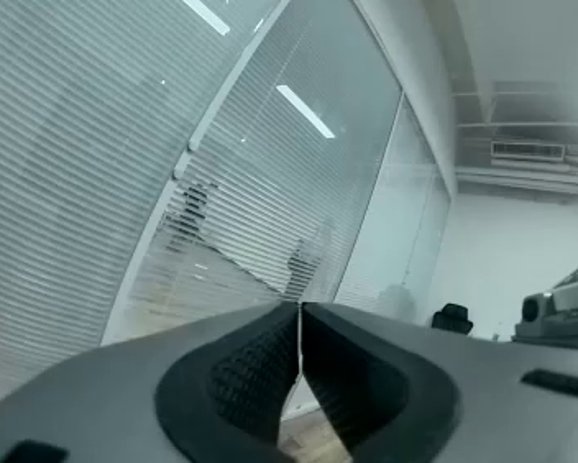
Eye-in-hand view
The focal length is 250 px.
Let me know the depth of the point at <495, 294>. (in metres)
3.007 meters
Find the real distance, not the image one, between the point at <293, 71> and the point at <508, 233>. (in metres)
3.976 meters
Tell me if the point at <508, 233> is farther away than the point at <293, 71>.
yes
